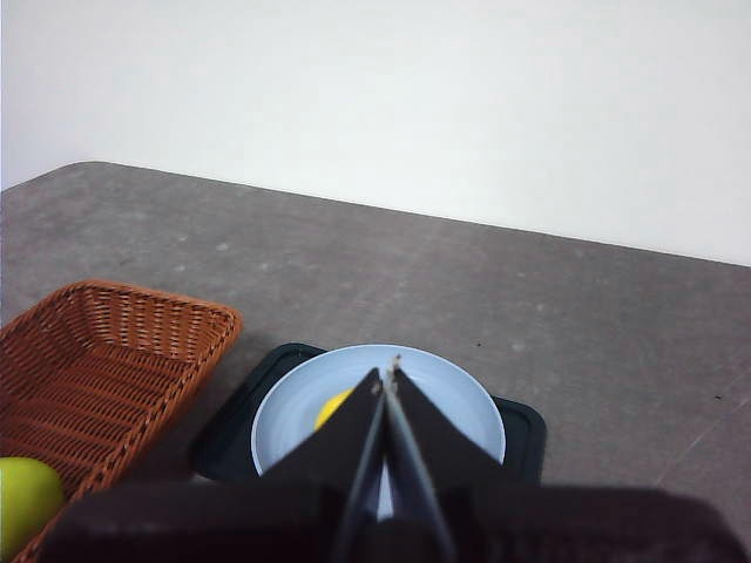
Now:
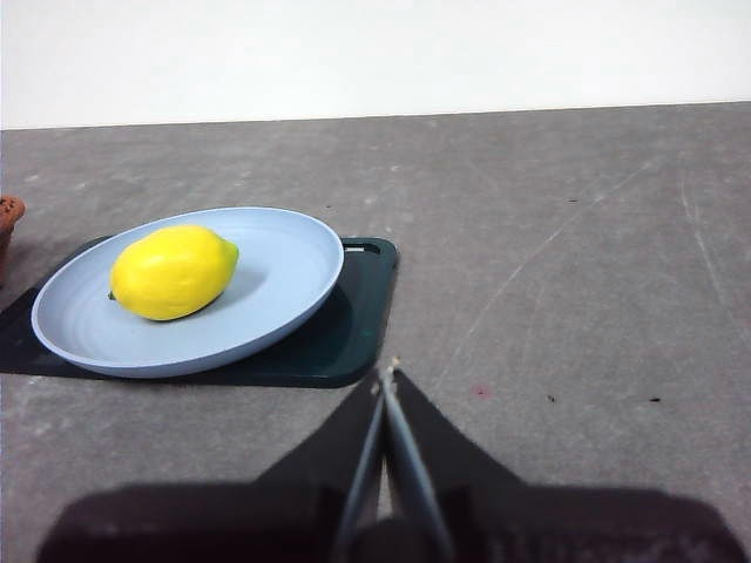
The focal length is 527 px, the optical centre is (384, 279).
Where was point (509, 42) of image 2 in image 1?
[672, 192]
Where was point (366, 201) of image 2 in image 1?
[514, 346]
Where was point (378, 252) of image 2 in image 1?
[528, 424]
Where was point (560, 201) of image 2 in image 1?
[705, 395]
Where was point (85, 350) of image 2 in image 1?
hidden
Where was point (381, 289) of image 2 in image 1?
[532, 472]
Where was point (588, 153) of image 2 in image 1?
[737, 332]
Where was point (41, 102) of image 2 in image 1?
[229, 161]
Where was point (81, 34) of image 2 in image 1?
[277, 115]
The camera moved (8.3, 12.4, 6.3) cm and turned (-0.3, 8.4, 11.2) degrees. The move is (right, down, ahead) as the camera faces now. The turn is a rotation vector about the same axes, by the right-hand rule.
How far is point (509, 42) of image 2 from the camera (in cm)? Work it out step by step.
Same point in image 1: (672, 192)
Lens distortion: small
Corrected for the turn = (672, 192) rotated by (0.3, -8.4, -11.2) degrees = (559, 151)
Disparity in y = 151 - 42 = 109 px
Pixels from centre = 151 - 279 = -128 px
Depth = (focal length * move down - pixels from centre * move ahead) / disparity = (527 * 12.4 - (-128) * 6.3) / 109 = (6534.8 - (-806.4)) / 109 = 7341.2 / 109 = 67.4 cm
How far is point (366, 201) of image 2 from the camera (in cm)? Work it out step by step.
Same point in image 1: (514, 346)
Lens distortion: small
Corrected for the turn = (514, 346) rotated by (0.3, -8.4, -11.2) degrees = (445, 323)
Disparity in y = 323 - 201 = 122 px
Pixels from centre = 323 - 279 = 44 px
Depth = (focal length * move down - pixels from centre * move ahead) / disparity = (527 * 12.4 - 44 * 6.3) / 122 = (6534.8 - 277.2) / 122 = 6257.6 / 122 = 51.3 cm
